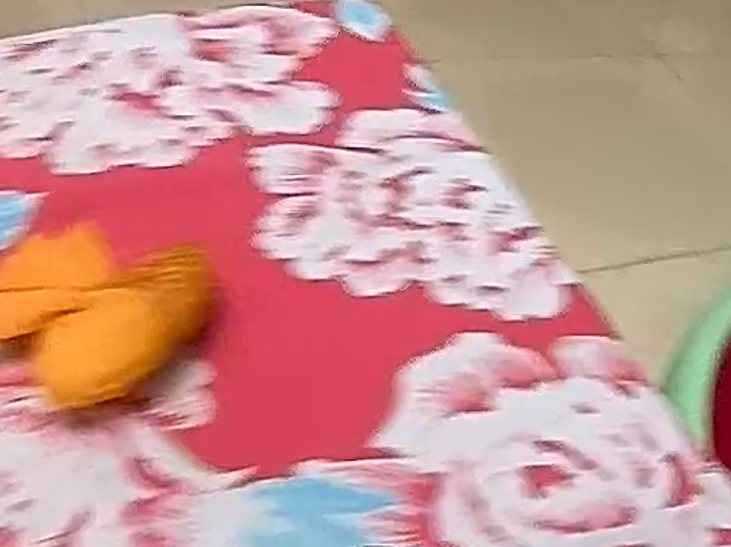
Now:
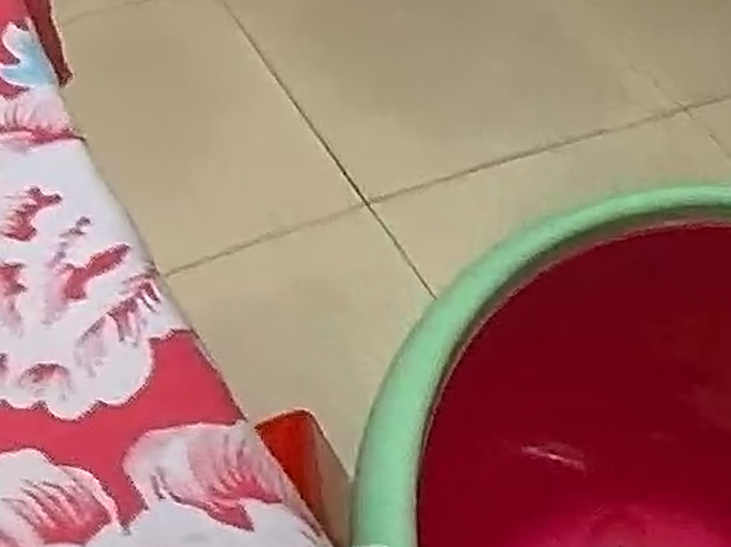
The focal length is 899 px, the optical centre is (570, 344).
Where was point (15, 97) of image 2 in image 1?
[431, 115]
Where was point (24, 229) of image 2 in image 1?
[459, 202]
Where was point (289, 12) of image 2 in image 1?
[473, 99]
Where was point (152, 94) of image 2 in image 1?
hidden
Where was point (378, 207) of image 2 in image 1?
hidden
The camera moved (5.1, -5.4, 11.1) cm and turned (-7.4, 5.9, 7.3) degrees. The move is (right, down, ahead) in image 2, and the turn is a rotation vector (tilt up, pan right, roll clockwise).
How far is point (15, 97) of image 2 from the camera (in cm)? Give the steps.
Same point in image 1: (431, 115)
Lens distortion: too large to triangulate
Estimated depth: about 20.5 cm
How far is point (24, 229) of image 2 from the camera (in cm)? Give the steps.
Same point in image 1: (459, 202)
Lens distortion: too large to triangulate
Estimated depth: about 18.2 cm
